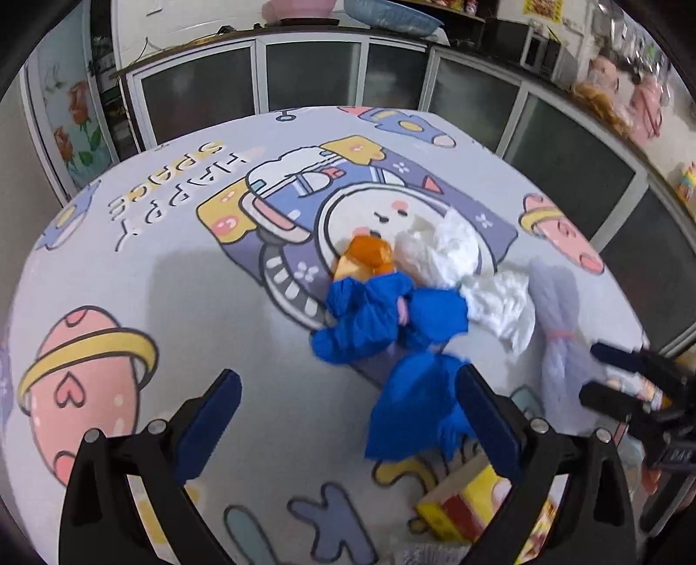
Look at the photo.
From where the picture was taken, the spot at pixel (192,161) is about 268 mm away.
The orange wrapper near (366,257) appears at a camera distance of 186 mm.
The estimated depth of the yellow-red box near (479,504) from the camera is 87 mm.
